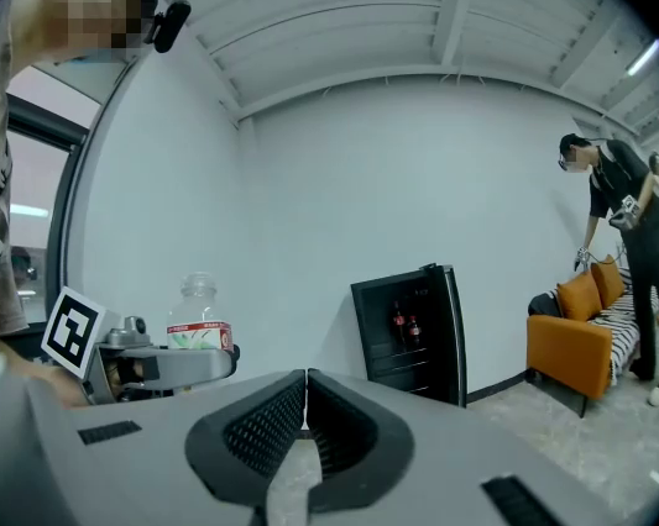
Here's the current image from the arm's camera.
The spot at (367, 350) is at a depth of 0.77 m.
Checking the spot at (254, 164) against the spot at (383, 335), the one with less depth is the spot at (383, 335).
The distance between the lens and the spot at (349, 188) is 1.29 m.
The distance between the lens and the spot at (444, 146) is 1.26 m.
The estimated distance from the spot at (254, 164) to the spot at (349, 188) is 0.78 m.
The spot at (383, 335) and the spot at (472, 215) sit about 1.08 m from each other.
